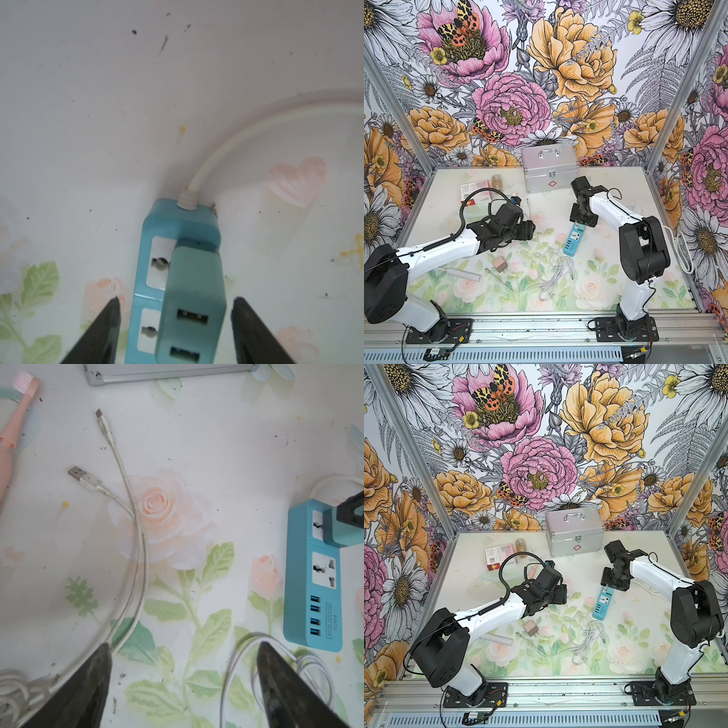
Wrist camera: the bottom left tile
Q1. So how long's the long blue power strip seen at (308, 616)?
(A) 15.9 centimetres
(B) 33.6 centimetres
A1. A

